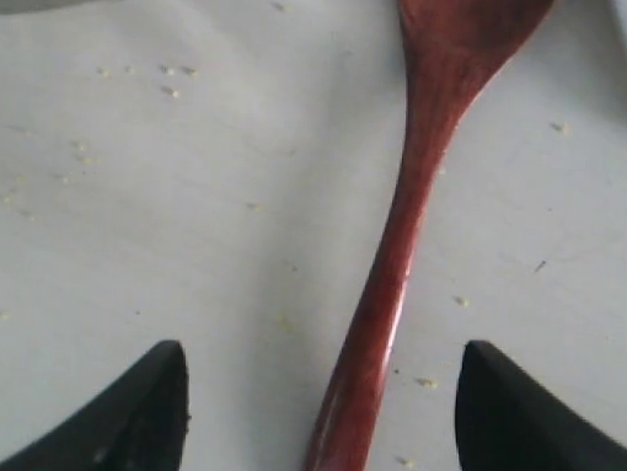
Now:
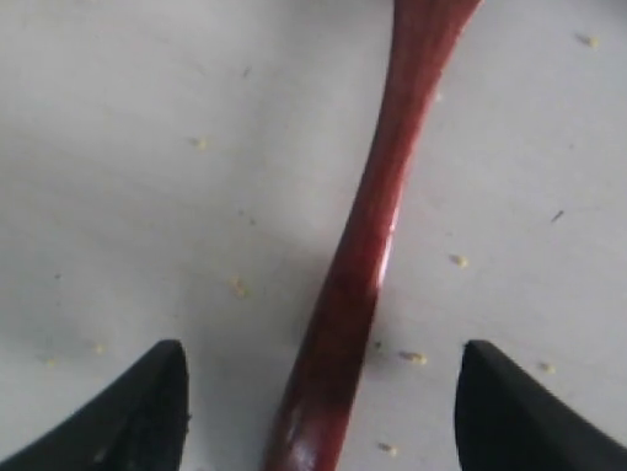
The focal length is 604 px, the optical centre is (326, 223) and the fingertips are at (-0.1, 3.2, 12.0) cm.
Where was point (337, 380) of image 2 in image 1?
[363, 397]
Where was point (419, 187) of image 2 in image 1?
[429, 241]
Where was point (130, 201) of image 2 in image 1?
[198, 252]
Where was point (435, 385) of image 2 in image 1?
[444, 406]
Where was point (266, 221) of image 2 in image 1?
[306, 269]
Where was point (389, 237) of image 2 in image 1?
[405, 280]
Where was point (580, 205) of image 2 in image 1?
[559, 257]
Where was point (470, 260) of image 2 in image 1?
[470, 301]
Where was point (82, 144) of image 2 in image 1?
[164, 208]
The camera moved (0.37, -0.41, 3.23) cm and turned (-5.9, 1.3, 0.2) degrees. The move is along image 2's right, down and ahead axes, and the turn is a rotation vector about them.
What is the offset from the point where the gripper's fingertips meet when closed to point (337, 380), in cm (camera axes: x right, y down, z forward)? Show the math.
Match in image 1: (363, 397)
Lens distortion: small
With the camera's turn undone = (363, 397) rotated by (5.9, -1.3, -0.2) degrees = (349, 331)
Parallax in y = 331 - 380 = -49 px
Pixels from centre = 331 - 223 = 108 px
Depth = (focal length * move down - pixels from centre * move ahead) / parallax = (604 * (-0.41) - 108 * 3.23) / (-49) = (-247.64 - 348.84) / (-49) = -596.48 / (-49) = 12.2 cm
Right of the camera = (x - centre x) * depth / focal length = (337 - 326) * 12.2 / 604 = 0.2 cm
Down from the camera = (y - centre y) * depth / focal length = (380 - 223) * 12.2 / 604 = 3.2 cm
Offset = (right, down, depth) - fingertips = (0.2, 3.2, 12.2) - (-0.1, 3.2, 12.0) = (0.3, 0.0, 0.2) cm
Between the fingers? yes
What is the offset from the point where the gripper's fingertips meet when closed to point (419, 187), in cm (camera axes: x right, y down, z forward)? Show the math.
Match in image 1: (429, 241)
Lens distortion: small
With the camera's turn undone = (429, 241) rotated by (5.9, -1.3, -0.2) degrees = (415, 178)
Parallax in y = 178 - 187 = -9 px, too small to triangulate
Depth by eye ~ 12.7 cm
Right of the camera = (x - centre x) * depth / focal length = (419 - 326) * 12.7 / 604 = 2.0 cm
Down from the camera = (y - centre y) * depth / focal length = (187 - 223) * 12.7 / 604 = -0.8 cm
Offset = (right, down, depth) - fingertips = (2.0, -0.8, 12.7) - (-0.1, 3.2, 12.0) = (2.1, -4.0, 0.7) cm
Between the fingers? no
